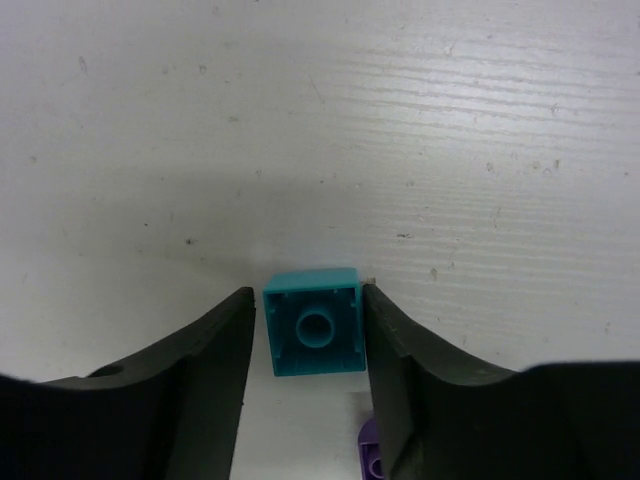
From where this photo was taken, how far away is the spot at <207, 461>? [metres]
It's 0.088 metres away.

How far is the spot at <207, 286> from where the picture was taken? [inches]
Somewhere near 6.1 inches.

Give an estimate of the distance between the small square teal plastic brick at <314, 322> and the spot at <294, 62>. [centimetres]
approx 9.1 centimetres

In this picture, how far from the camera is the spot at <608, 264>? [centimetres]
It's roughly 14.5 centimetres from the lens.

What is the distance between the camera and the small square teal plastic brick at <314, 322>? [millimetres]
About 140 millimetres.

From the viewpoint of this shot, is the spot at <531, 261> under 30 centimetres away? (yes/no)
Yes.

